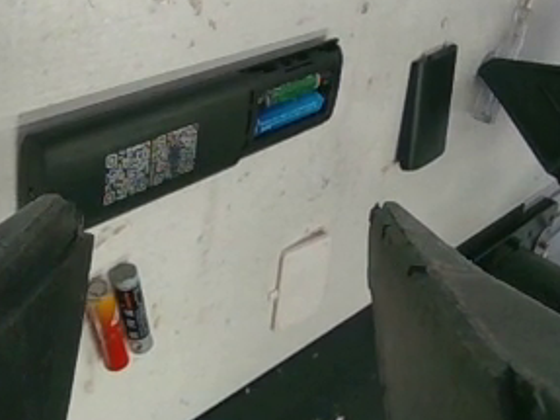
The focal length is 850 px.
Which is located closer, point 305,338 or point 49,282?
point 49,282

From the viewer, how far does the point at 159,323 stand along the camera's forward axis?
0.354 m

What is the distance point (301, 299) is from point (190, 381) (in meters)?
0.074

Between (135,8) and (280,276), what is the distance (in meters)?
0.182

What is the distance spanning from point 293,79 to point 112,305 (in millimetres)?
110

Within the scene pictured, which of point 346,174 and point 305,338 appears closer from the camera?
point 346,174

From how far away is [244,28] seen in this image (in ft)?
1.013

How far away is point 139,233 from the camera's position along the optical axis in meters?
0.316

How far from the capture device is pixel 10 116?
0.246 meters

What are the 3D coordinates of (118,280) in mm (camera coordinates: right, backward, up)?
(-59, -311, -25)

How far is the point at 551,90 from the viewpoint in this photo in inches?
18.07

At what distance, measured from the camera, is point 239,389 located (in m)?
0.437

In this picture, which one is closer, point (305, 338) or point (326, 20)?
point (326, 20)

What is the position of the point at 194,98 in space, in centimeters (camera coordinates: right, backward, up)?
(-3.0, -28.6, 3.8)

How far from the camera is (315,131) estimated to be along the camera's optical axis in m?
0.381

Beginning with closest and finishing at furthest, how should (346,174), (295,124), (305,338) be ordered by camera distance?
(295,124) → (346,174) → (305,338)

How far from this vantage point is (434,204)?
520 millimetres

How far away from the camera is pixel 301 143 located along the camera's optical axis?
1.231 ft

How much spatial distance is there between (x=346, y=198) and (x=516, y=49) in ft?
0.546

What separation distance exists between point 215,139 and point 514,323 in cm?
21.9

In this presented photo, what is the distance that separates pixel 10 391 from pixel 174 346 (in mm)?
268

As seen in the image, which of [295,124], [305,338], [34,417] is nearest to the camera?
[34,417]

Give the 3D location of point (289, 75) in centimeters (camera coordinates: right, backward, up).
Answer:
(0.4, -32.5, 5.2)
